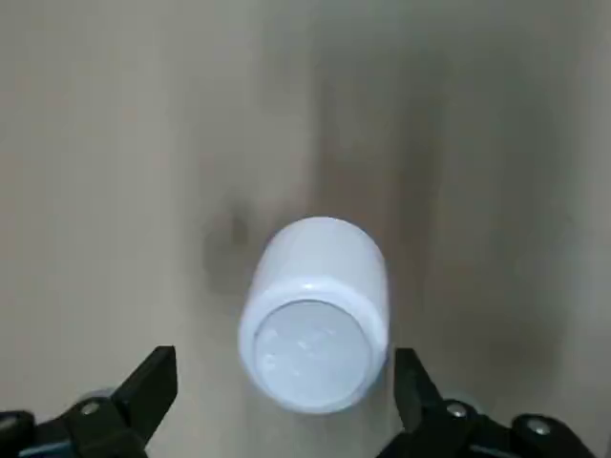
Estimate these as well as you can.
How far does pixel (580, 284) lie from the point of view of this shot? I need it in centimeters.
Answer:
20 cm from the camera.
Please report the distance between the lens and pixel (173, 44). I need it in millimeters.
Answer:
It's 197 mm away.
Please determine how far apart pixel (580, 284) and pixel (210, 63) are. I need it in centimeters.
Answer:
It comes to 24 cm.
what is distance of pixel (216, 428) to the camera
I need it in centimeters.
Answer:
About 24 cm from the camera.
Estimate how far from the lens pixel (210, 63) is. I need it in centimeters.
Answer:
It's about 20 cm away.
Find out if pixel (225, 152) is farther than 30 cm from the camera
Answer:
no
